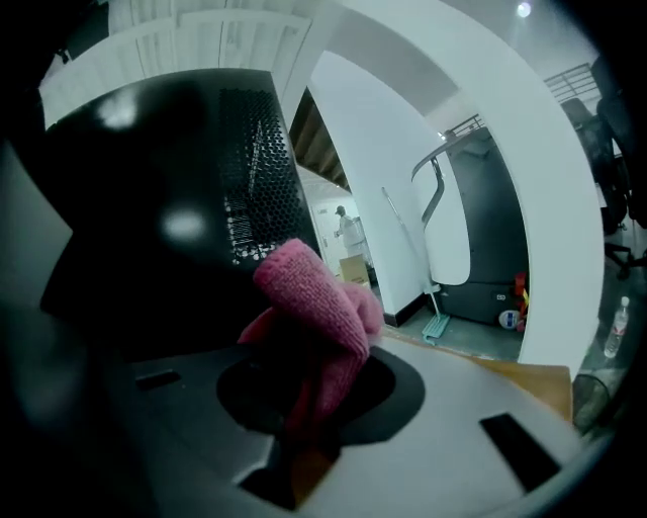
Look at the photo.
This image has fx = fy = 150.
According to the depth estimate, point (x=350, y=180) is 1.11 m from the camera.
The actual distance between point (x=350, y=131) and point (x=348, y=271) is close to 1.65 m.
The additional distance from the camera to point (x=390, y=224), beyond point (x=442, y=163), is 0.42 m.
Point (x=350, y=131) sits 1.10 m from the camera.
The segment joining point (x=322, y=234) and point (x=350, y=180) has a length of 3.09 m.
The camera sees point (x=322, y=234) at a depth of 4.20 m.
